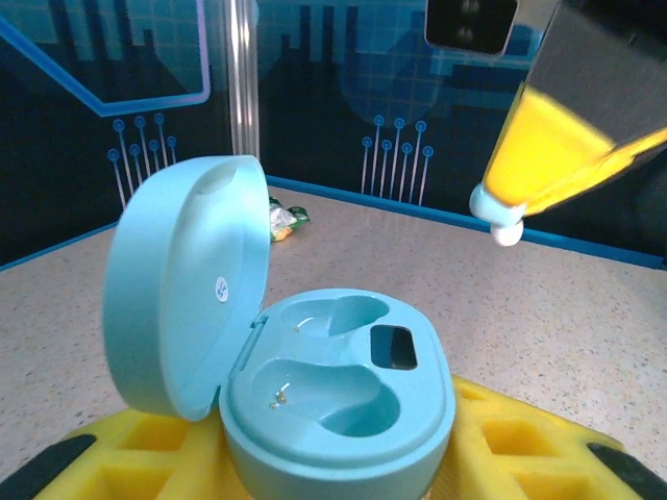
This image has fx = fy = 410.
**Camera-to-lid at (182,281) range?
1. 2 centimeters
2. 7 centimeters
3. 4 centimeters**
2

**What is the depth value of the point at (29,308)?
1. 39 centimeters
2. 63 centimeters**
1

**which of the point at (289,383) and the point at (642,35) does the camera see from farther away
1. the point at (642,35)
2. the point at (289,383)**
1

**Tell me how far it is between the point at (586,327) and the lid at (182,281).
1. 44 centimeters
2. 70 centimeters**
1

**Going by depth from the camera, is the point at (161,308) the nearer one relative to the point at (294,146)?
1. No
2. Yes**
2

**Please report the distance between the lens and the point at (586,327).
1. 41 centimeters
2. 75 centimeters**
1

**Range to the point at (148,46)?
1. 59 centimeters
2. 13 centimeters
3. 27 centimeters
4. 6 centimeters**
1

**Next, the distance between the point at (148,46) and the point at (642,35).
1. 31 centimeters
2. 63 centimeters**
2

